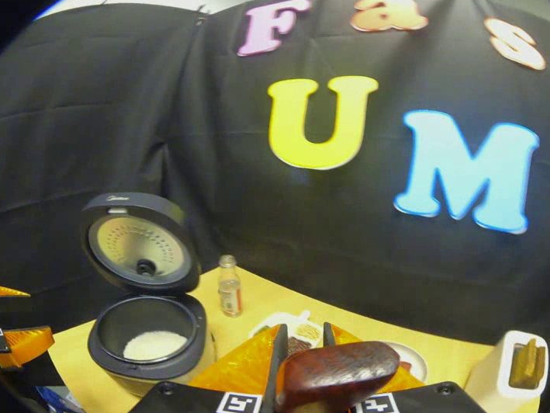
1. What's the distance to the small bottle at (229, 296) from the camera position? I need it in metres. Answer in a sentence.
I'd estimate 0.612 m.
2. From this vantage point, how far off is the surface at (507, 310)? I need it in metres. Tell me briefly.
Somewhere near 0.390 m.
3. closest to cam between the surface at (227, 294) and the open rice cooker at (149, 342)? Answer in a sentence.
The open rice cooker at (149, 342) is nearer the lens.
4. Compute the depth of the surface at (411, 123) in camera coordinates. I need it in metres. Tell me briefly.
Estimated at 0.531 m.
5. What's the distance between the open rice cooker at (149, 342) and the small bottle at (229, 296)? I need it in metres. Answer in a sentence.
They're about 0.260 m apart.
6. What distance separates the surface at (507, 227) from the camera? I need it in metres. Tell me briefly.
Looks like 0.405 m.
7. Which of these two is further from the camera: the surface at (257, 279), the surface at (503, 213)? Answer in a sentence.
That's the surface at (257, 279).
